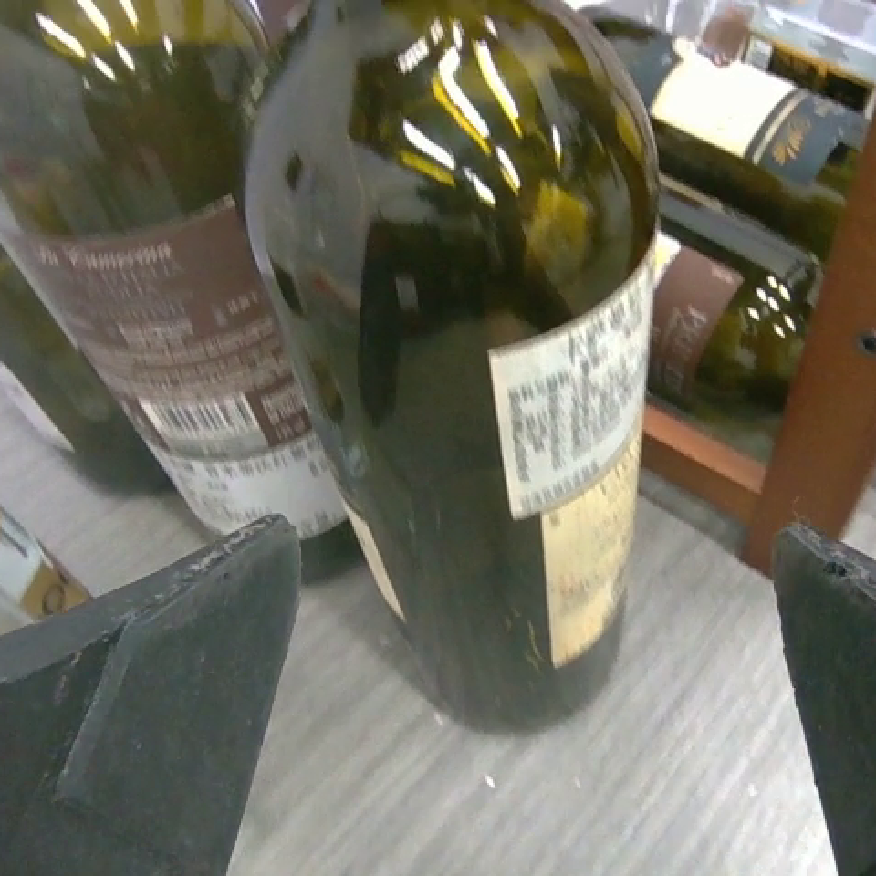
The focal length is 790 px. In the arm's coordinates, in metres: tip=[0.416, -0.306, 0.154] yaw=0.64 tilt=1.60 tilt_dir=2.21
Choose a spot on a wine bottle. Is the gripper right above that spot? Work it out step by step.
Wine bottle: at (449, 187)
Where the gripper would land: (568, 779)
Offset right in the image ~ -0.008 m
Offset up in the image ~ 0.015 m
Image right, in the arm's axes = (cos(yaw), sin(yaw)) = (cos(0.64), sin(0.64)) = (0.802, 0.597)
Image up, in the arm's axes = (-sin(yaw), cos(yaw)) = (-0.597, 0.802)
Move = offset right * image right + offset up * image up = -0.008 * (0.802, 0.597) + 0.015 * (-0.597, 0.802) = (-0.015, 0.007) m
Target = tip + move = (0.416, -0.306) + (-0.015, 0.007) = (0.401, -0.299) m
Distance to move = sqrt((-0.015)**2 + 0.007**2) = 0.017 m
Lined up (within 0.02 m)? 0.017 < 0.02, so yes
